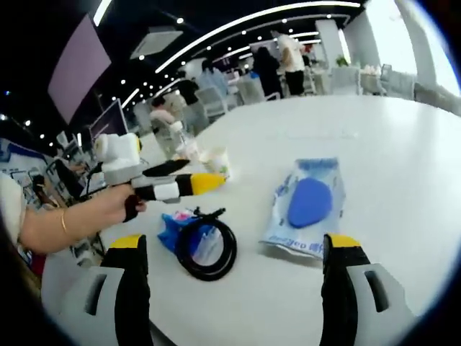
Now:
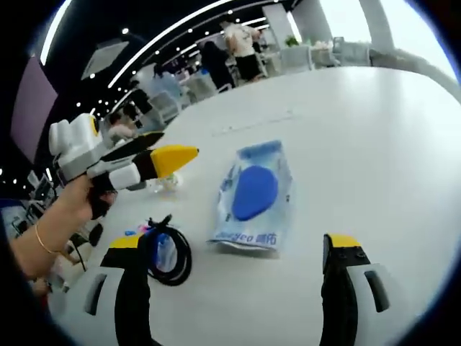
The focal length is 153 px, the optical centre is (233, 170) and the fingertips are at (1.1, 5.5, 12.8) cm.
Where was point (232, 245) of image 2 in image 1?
[285, 249]
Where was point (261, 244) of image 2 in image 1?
[313, 252]
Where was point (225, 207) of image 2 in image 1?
[279, 211]
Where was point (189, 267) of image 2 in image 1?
[232, 263]
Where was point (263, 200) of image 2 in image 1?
[318, 211]
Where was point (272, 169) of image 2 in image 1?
[328, 185]
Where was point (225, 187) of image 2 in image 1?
[281, 193]
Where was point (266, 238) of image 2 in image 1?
[318, 247]
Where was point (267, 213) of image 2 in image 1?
[321, 224]
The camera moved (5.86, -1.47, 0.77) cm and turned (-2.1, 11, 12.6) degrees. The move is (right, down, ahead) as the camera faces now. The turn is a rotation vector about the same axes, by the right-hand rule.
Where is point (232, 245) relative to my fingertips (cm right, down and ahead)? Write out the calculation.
Same point in image 1: (285, 249)
Lens distortion: too large to triangulate
Depth: about 18.6 cm
Right of the camera: about -0.1 cm
Down from the camera: about 10.0 cm
Offset = (right, down, depth) - fingertips = (-0.1, 10.0, 18.6) - (1.1, 5.5, 12.8) = (-1.2, 4.5, 5.8) cm
Between the fingers? no
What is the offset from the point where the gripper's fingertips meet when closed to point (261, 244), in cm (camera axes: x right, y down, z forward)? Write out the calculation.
Same point in image 1: (313, 252)
Lens distortion: too large to triangulate
Depth: about 17.6 cm
Right of the camera: about 3.5 cm
Down from the camera: about 9.3 cm
Offset = (right, down, depth) - fingertips = (3.5, 9.3, 17.6) - (1.1, 5.5, 12.8) = (2.4, 3.8, 4.8) cm
Between the fingers? no
